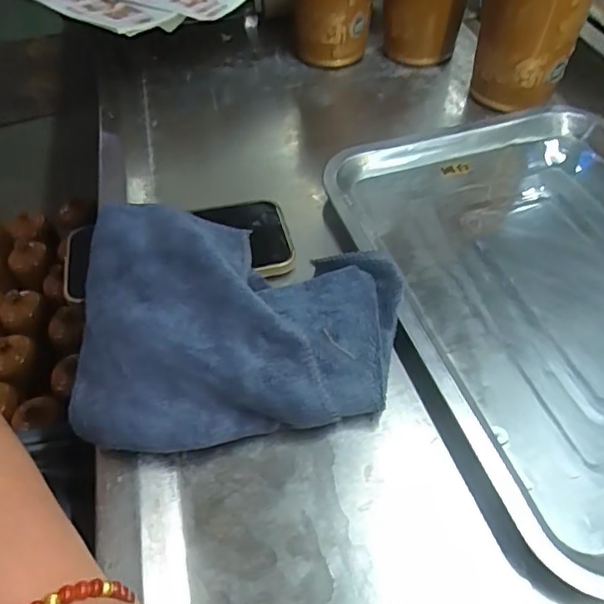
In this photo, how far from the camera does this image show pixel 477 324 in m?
0.35

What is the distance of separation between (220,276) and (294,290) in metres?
0.05

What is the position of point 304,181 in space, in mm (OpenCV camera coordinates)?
(2, -101, 449)

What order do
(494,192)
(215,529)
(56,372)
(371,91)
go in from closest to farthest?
1. (215,529)
2. (494,192)
3. (371,91)
4. (56,372)

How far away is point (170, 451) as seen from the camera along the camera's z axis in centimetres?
29.0

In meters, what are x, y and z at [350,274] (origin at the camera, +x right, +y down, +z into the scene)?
(0.030, -0.017, 0.329)

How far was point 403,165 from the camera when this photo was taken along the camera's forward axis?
455mm

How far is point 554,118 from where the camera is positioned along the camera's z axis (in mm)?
481

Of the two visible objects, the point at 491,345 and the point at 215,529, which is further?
the point at 491,345

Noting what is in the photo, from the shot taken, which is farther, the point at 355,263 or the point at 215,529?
the point at 355,263

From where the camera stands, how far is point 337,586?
0.842ft

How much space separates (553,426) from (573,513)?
5.1cm

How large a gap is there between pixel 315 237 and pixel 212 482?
0.721ft

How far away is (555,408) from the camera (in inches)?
12.47

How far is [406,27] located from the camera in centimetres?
56.6

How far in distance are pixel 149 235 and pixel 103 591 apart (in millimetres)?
210

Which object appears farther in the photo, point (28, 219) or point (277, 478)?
point (28, 219)

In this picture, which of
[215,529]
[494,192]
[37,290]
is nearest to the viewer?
[215,529]

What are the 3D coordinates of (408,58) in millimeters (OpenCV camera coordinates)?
(115, -263, 579)

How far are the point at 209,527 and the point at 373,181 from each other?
0.29 meters

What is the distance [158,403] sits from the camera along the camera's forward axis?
11.15 inches

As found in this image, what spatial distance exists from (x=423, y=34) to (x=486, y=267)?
32.3cm

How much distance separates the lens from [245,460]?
11.79 inches
